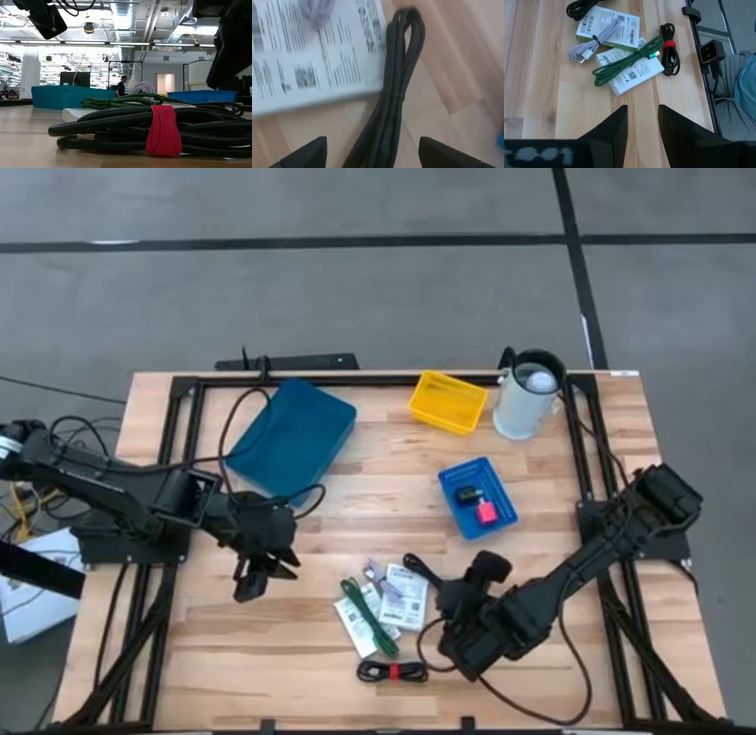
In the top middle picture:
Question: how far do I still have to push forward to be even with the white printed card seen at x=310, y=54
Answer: 5.4 cm.

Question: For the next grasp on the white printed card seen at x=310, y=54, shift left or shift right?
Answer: Left.

